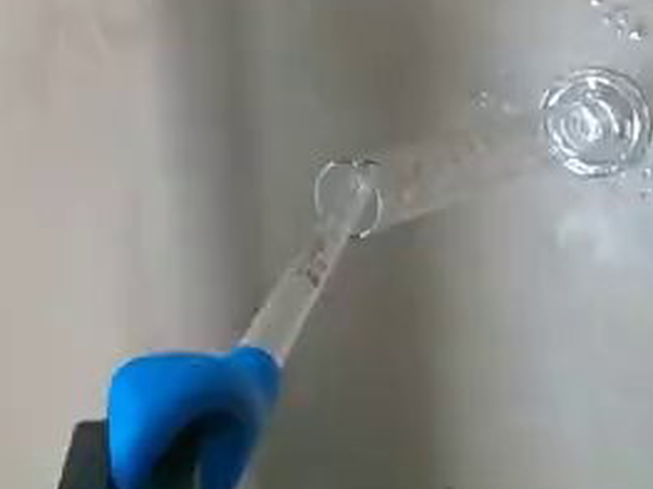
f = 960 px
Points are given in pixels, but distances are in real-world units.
- distance from the spot at pixel (x=314, y=21) to the spot at pixel (x=584, y=130)?
- Just about 19.6 cm.
- is the spot at pixel (x=314, y=21) behind the spot at pixel (x=219, y=366) depth-wise
- yes
- Work out how far the spot at pixel (x=480, y=485) is from the camera's viewpoint.
- Roughly 64.8 cm.
- Is the spot at pixel (x=177, y=284) less than 100 cm out from the lens?
- yes
